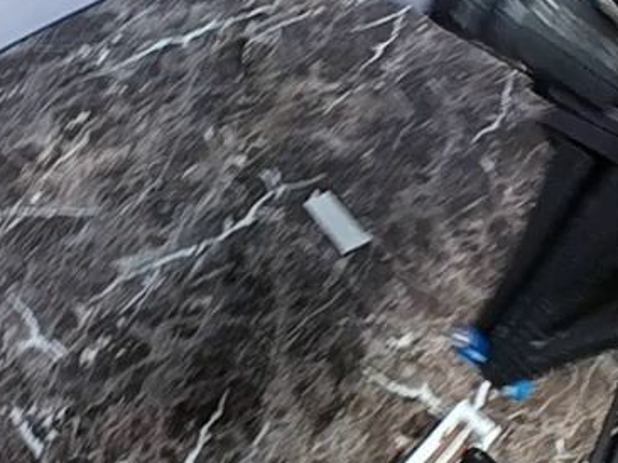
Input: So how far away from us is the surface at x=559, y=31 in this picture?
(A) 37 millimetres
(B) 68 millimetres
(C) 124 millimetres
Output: (C)
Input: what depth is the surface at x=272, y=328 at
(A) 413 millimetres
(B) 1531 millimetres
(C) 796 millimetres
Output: (A)
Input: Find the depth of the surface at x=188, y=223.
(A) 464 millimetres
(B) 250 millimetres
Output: (A)
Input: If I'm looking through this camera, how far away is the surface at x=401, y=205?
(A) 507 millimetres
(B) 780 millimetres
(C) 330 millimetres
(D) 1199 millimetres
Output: (A)
